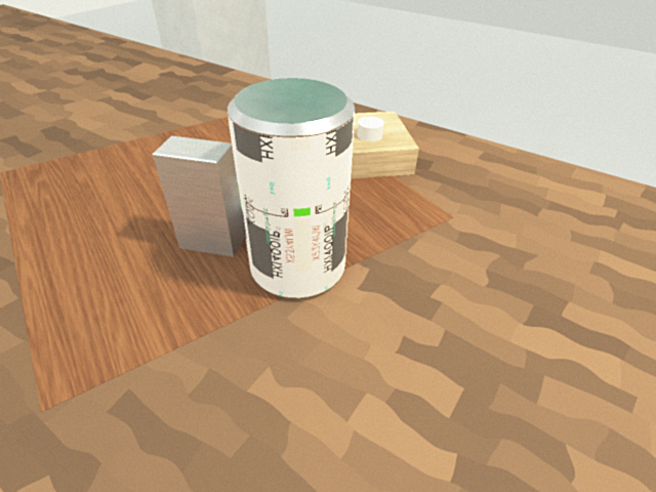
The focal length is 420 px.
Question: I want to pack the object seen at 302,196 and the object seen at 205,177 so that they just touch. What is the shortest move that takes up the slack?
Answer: 0.6 in

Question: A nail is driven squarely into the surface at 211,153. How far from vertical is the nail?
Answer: 0 deg

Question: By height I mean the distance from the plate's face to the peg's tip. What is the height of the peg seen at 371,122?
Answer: 0.5 in

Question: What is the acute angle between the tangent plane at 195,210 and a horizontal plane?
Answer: 90 deg

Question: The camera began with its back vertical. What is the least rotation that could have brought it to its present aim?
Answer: 42 deg

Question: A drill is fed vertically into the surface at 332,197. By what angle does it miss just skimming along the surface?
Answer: 0 deg

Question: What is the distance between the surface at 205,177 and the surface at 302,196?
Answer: 3.1 in

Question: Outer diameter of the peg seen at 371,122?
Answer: 0.9 in

